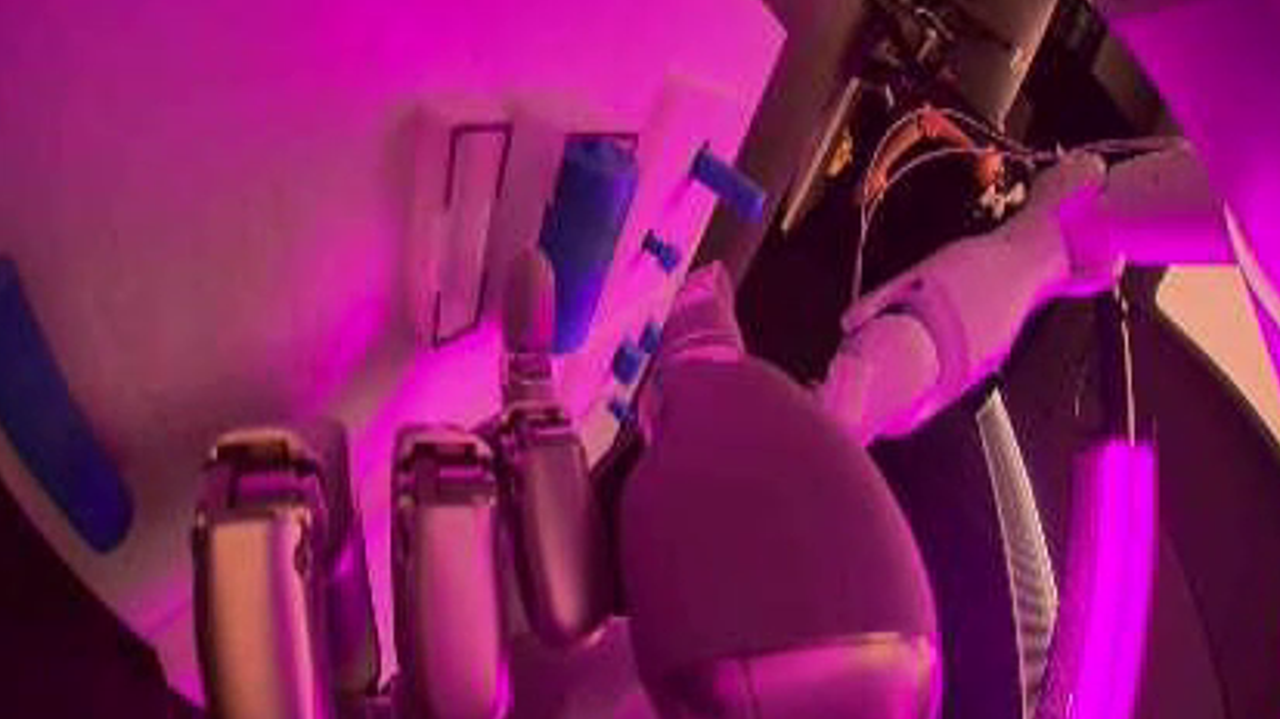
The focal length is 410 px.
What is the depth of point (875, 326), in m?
0.33
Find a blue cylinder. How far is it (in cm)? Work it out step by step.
Position in the image: (584, 215)
Edges: (539, 229), (613, 253)
Span in the image = sqrt((613 - 539)**2 + (253 - 229)**2) = 78 px
Real span ~ 2.5 cm
Distance from the camera = focal length * real span / span in the image = 410 * 2.5 / 78 = 13.1 cm
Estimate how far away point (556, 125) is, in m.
0.10
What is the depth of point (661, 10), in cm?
13.3
